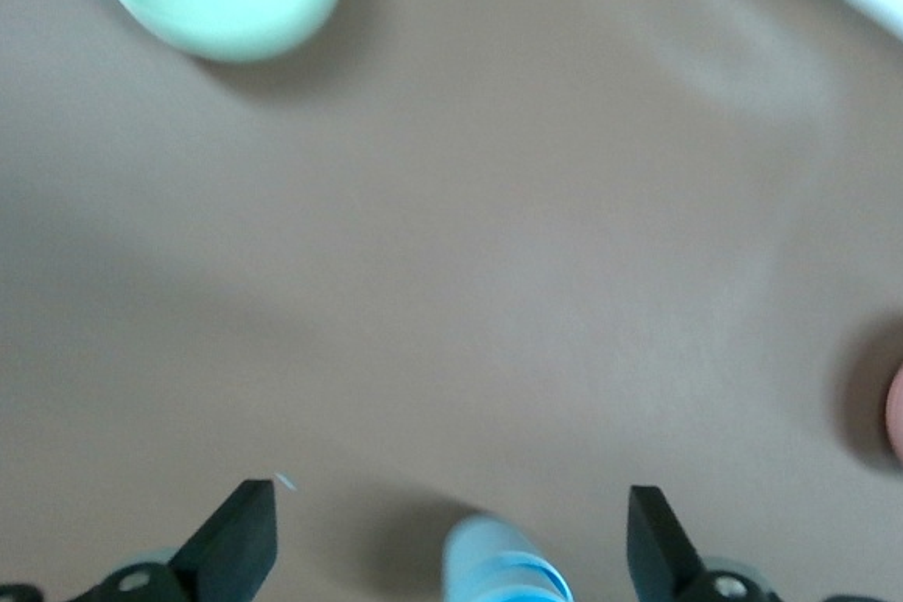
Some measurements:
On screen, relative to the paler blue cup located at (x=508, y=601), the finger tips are higher.
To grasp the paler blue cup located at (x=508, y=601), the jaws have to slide right.
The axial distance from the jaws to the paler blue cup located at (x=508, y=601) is 121 millimeters.
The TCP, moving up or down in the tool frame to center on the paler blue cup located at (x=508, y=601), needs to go 101 millimeters down.
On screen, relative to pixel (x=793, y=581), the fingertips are higher.
